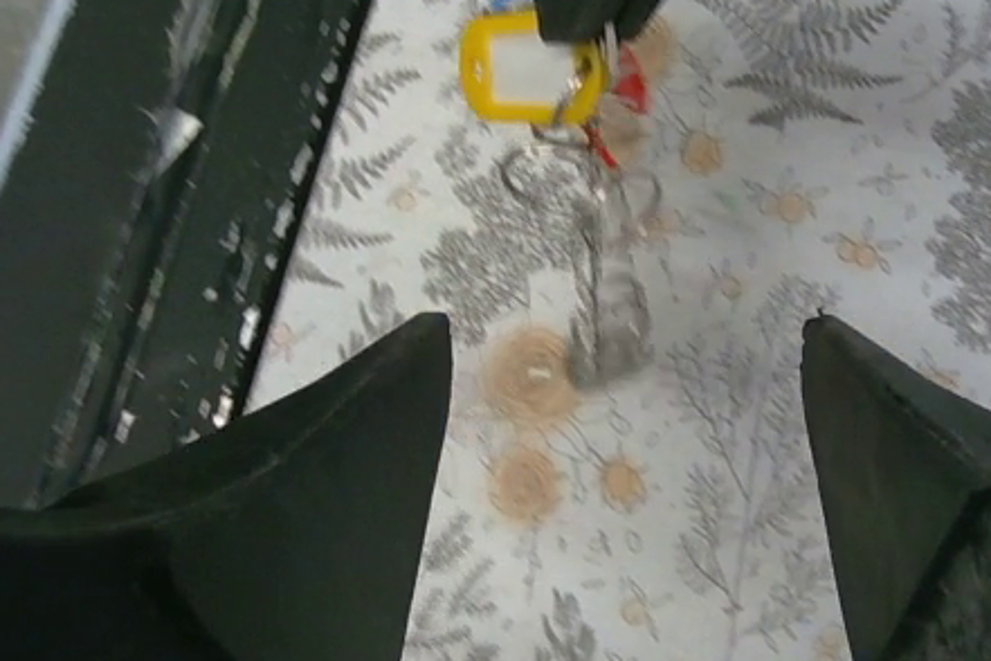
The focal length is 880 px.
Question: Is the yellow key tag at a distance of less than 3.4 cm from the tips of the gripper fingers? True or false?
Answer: False.

